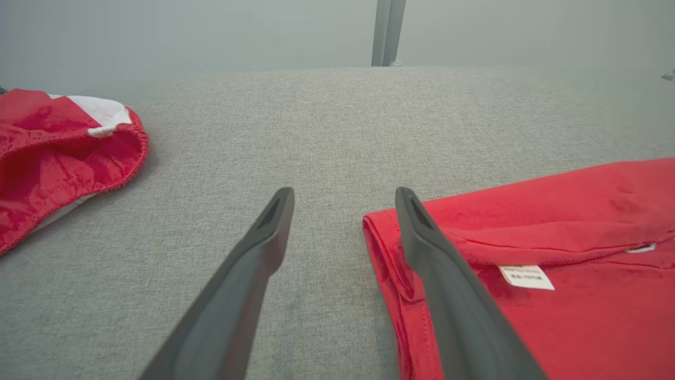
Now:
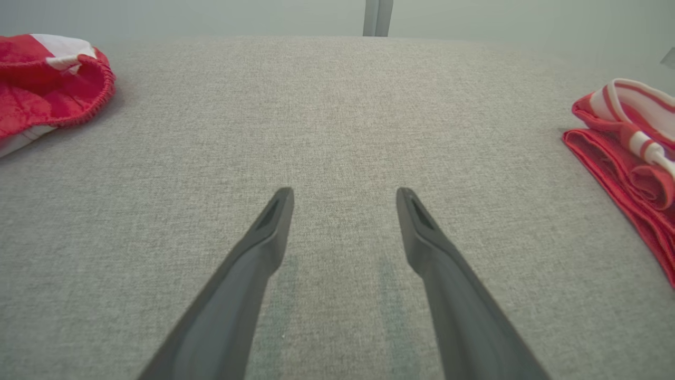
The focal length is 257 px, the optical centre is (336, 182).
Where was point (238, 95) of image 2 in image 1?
[263, 151]
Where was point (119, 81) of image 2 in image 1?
[151, 135]
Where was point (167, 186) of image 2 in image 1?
[208, 255]
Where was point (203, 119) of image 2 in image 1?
[233, 180]
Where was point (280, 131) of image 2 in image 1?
[304, 193]
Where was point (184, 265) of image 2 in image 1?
hidden
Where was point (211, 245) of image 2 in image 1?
hidden
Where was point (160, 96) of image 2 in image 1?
[190, 153]
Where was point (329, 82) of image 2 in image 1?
[347, 134]
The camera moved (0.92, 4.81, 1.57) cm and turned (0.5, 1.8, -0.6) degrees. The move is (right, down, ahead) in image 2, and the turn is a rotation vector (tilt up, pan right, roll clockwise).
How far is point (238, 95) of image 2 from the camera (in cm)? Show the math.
In image 1: (263, 151)
Lens distortion: small
Without the rotation = (263, 151) rotated by (-0.5, -1.8, 0.6) degrees = (255, 152)
Parallax in y = 152 - 95 = 57 px
Pixels from centre = 152 - 182 = -30 px
Depth = (focal length × move down - pixels from centre × move ahead) / parallax = (257 × 4.81 - (-30) × 1.57) / 57 = (1236.17 - (-47.1)) / 57 = 1283.27 / 57 = 22.5 cm
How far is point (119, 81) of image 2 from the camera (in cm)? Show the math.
In image 1: (151, 135)
Lens distortion: too large to triangulate
Depth by eye ≈ 23.6 cm
